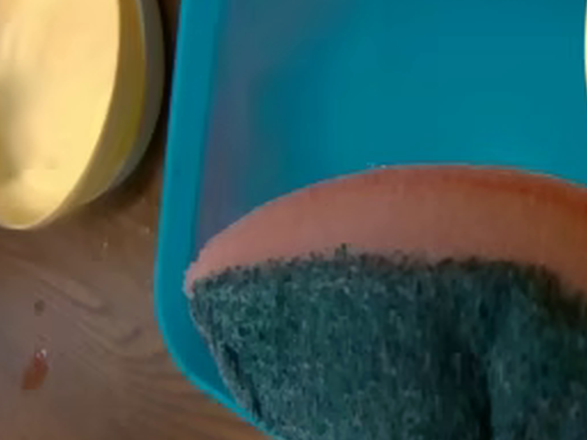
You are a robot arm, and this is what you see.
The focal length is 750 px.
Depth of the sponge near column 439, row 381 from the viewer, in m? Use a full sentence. The sponge near column 439, row 381 sits 0.073 metres from the camera.
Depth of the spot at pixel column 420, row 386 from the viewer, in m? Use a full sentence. The spot at pixel column 420, row 386 sits 0.074 metres from the camera.
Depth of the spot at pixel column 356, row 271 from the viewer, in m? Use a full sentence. The spot at pixel column 356, row 271 sits 0.075 metres from the camera.
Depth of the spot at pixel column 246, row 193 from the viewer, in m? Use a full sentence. The spot at pixel column 246, row 193 sits 0.406 metres from the camera.
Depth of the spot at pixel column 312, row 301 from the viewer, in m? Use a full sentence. The spot at pixel column 312, row 301 sits 0.077 metres from the camera.
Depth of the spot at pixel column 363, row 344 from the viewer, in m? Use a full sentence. The spot at pixel column 363, row 344 sits 0.075 metres from the camera.
